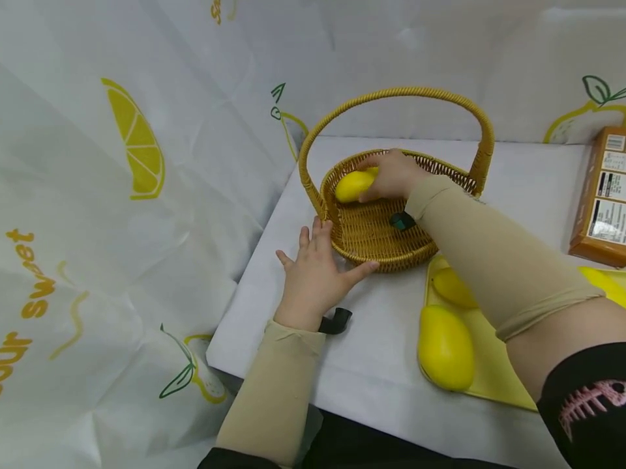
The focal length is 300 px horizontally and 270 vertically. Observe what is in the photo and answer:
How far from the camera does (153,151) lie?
13.00 inches

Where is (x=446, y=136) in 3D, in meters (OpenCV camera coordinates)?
(0.276, -0.225, 0.635)

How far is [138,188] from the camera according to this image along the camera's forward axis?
312mm

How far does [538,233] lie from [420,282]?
0.698 ft

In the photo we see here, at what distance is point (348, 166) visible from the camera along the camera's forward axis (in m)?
0.58

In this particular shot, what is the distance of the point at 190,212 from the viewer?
0.40 meters

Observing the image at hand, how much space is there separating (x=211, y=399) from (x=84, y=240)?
357mm

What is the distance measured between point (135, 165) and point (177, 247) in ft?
0.41

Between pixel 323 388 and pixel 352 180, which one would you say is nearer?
pixel 323 388

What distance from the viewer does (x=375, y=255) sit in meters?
0.53

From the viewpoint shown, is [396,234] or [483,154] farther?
[396,234]

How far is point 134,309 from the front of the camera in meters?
0.36

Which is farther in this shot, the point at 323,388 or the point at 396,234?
the point at 396,234

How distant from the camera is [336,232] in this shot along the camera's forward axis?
22.78 inches

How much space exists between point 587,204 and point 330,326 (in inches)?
17.47

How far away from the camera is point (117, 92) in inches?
11.09

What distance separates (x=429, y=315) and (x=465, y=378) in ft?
0.30

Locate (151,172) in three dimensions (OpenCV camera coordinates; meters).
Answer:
(-0.173, -0.074, 0.324)

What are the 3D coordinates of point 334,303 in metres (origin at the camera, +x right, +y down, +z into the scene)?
(0.031, 0.107, 0.426)

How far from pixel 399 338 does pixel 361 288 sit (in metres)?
0.10

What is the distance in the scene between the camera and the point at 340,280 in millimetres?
433
